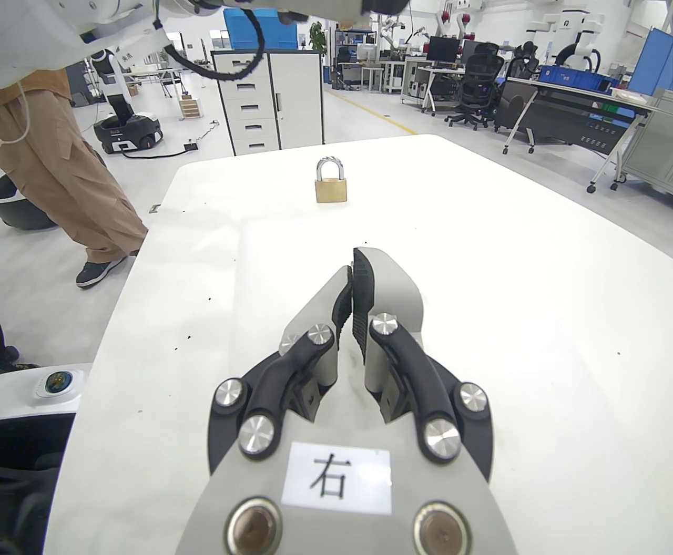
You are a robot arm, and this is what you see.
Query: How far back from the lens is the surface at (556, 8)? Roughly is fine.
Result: 368 centimetres
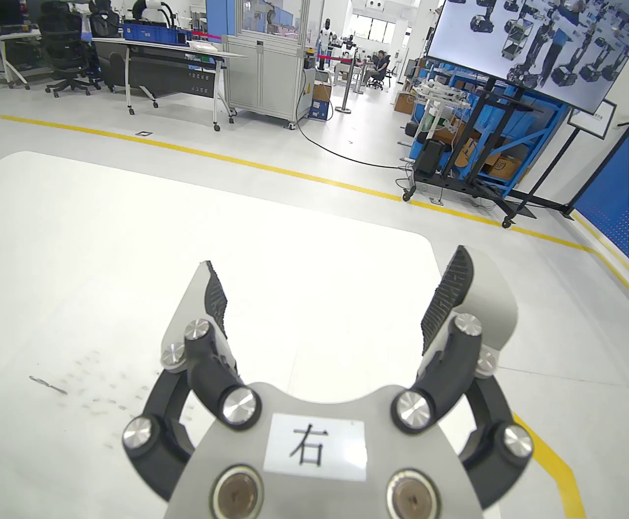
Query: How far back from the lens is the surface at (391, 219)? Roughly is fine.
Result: 188 centimetres
